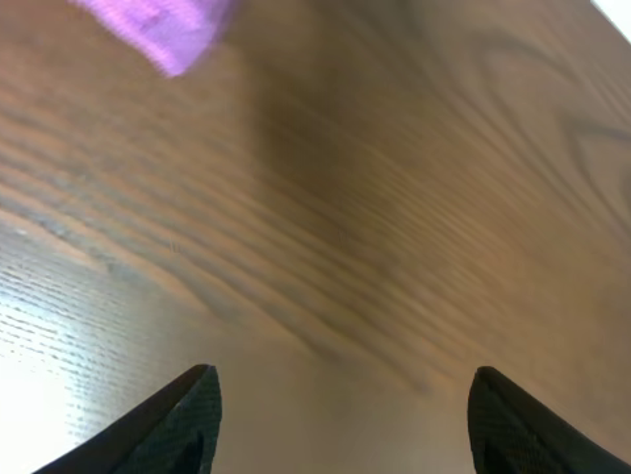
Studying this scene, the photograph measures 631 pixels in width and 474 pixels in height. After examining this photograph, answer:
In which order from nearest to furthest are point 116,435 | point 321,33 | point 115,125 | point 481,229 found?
point 116,435 < point 115,125 < point 321,33 < point 481,229

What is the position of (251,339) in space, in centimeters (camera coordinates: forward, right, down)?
(27.0, -3.9, 6.4)

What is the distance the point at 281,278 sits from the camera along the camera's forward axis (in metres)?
0.273

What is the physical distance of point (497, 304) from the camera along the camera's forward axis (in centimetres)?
33.5

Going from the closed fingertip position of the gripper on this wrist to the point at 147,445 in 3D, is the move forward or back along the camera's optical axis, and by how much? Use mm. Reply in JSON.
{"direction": "back", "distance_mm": 31}

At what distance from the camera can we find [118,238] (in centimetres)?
24.0

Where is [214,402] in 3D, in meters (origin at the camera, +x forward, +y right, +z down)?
(0.096, -0.022, 0.037)

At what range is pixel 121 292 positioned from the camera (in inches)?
9.57

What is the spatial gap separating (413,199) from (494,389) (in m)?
0.231

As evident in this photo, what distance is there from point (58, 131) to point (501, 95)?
29.5 centimetres

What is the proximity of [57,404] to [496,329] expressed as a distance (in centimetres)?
30.3

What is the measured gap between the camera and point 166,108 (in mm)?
242

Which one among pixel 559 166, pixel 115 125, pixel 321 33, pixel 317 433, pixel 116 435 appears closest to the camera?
pixel 116 435

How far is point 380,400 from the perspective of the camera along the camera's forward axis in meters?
0.306

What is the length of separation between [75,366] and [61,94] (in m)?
0.144

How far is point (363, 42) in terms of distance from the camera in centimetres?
27.7

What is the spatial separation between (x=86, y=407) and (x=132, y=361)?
0.033m

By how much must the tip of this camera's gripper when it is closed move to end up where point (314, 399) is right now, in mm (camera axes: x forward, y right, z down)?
(193, -5, 76)

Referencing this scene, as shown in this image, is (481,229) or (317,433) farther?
(481,229)

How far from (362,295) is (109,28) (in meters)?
0.215

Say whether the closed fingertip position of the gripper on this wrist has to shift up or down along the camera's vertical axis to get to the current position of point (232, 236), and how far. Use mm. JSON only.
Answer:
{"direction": "up", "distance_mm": 34}

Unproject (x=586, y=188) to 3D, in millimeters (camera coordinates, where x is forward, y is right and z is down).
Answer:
(359, 238, -42)

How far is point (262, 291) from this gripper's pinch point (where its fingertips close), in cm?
17.9

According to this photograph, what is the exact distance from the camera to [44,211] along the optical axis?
22.8 centimetres

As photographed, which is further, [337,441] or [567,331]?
[567,331]

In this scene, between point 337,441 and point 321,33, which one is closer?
point 321,33

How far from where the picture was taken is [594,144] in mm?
357
